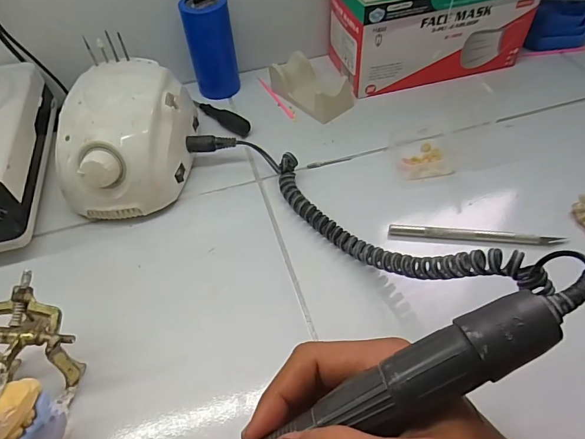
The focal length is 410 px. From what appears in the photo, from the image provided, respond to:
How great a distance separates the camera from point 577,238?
1.066 feet

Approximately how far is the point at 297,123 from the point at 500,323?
0.319 metres

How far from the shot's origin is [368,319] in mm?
293

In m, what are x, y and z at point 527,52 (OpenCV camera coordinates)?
(0.274, -0.194, 0.479)

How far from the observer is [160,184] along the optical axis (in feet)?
1.157

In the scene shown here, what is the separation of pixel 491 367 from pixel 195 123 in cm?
34.7

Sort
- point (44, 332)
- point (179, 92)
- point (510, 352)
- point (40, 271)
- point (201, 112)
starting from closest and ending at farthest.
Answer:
point (510, 352) → point (44, 332) → point (40, 271) → point (179, 92) → point (201, 112)

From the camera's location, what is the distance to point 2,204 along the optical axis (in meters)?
0.315

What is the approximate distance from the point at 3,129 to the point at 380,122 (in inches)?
13.92

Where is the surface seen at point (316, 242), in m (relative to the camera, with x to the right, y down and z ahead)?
(0.020, 0.019, 0.342)

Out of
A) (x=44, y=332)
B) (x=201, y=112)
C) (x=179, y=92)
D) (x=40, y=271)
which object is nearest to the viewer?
(x=44, y=332)

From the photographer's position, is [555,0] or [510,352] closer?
[510,352]

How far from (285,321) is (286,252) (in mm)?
61

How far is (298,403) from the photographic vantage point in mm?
203

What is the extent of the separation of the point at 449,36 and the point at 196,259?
337mm

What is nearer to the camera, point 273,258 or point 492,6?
point 273,258

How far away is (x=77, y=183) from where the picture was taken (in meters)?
0.342

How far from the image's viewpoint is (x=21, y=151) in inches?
14.15

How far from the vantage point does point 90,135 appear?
0.334 meters

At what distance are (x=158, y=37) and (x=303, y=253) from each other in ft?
1.143

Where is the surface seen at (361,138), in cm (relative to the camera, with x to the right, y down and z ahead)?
(7.0, -8.2, 41.7)

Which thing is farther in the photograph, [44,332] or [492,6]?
[492,6]

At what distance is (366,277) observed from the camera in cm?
31.5
